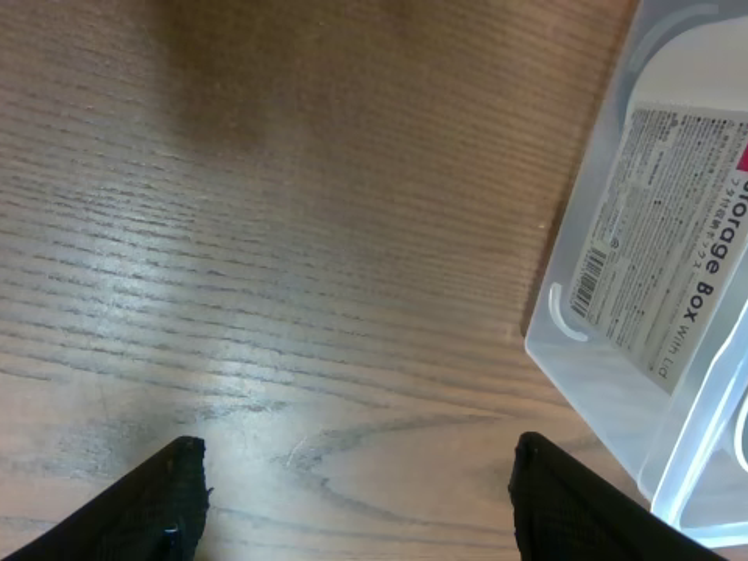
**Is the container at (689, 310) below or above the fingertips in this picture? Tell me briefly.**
The container at (689, 310) appears above the fingertips in the picture.

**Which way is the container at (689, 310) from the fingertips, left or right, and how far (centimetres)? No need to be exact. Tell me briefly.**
Estimate: 10 cm right.

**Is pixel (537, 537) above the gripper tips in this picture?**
No.

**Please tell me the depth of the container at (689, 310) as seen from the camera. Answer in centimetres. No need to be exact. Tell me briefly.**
The container at (689, 310) sits about 15 cm away.

